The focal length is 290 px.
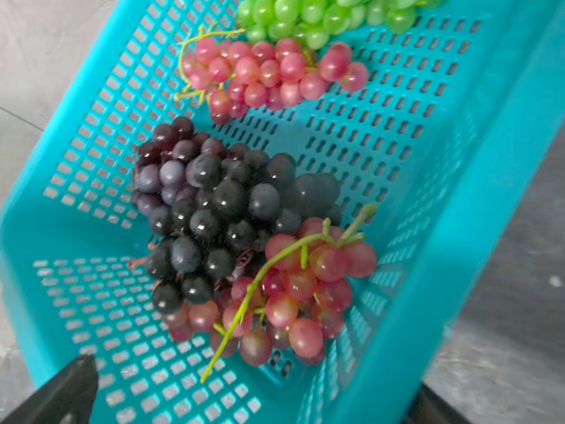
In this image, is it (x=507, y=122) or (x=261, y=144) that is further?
(x=261, y=144)

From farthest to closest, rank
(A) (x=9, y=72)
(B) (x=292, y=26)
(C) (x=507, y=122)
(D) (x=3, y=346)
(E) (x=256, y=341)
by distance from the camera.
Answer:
(D) (x=3, y=346) → (A) (x=9, y=72) → (B) (x=292, y=26) → (E) (x=256, y=341) → (C) (x=507, y=122)

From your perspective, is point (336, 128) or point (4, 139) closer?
point (336, 128)

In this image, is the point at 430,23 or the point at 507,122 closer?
the point at 507,122

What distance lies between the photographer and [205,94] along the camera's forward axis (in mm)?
251

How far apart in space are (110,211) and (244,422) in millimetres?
189

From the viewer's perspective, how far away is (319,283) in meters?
0.150

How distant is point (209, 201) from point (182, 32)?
15.6 cm

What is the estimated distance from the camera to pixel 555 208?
0.564ft

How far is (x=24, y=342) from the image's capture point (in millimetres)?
133

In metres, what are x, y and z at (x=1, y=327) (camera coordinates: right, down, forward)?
(-0.375, 0.145, 0.332)

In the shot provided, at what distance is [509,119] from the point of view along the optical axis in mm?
84

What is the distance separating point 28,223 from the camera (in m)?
0.190

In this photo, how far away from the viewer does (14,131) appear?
0.283 metres

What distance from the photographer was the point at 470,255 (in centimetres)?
8.0

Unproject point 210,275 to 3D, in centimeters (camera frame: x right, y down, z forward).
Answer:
(-4.3, 3.4, 16.0)

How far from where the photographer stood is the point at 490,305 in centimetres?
16.8

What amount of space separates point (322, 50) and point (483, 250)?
18.6 cm

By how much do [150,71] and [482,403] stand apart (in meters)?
0.292

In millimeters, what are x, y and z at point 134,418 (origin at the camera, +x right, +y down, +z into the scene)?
(-63, 81, 114)

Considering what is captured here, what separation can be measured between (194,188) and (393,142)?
129 mm

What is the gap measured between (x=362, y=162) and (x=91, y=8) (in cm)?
36.3

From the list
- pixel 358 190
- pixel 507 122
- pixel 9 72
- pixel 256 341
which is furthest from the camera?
pixel 9 72
